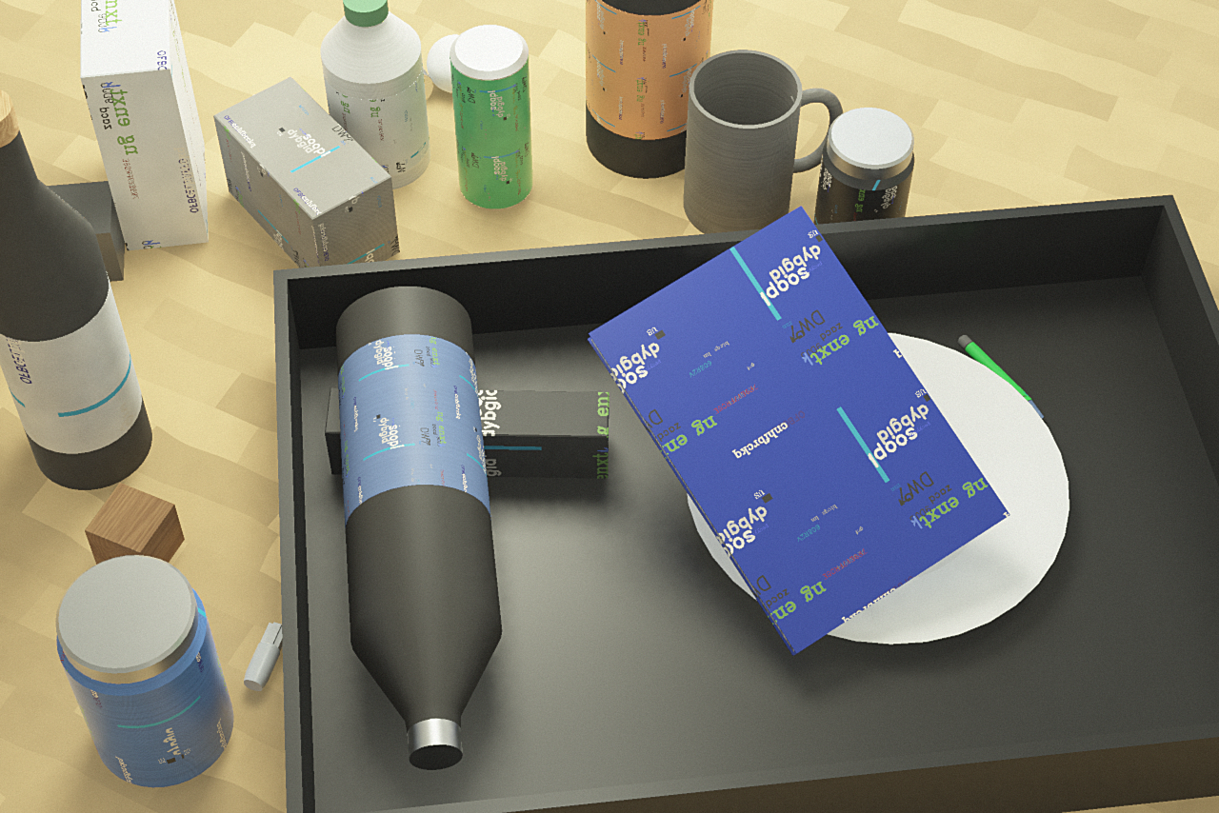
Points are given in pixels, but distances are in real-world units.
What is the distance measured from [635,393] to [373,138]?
32.0 cm

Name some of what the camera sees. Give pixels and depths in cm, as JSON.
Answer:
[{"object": "book", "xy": [797, 428], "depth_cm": 122.7}, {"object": "mug", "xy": [742, 157], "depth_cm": 136.4}]

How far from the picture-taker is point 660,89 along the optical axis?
4.595 feet

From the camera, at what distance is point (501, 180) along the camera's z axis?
142.1 centimetres

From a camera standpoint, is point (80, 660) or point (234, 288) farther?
point (234, 288)

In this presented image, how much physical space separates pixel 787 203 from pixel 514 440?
0.29 metres

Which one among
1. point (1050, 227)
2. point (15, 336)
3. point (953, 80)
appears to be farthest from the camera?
point (953, 80)

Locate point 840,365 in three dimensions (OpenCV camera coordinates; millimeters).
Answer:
(141, -25, 1237)

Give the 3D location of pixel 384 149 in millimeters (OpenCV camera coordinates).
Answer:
(-159, -181, 1428)

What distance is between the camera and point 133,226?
140.4 centimetres

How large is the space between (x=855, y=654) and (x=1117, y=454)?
236 millimetres

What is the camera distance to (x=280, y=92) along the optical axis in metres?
1.41

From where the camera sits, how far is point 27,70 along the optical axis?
1.53m

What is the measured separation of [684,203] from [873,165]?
159mm

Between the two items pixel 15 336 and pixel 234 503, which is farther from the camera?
pixel 234 503

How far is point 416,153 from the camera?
1449mm

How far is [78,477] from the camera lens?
1.29m

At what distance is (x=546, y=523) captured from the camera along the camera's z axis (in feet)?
4.20
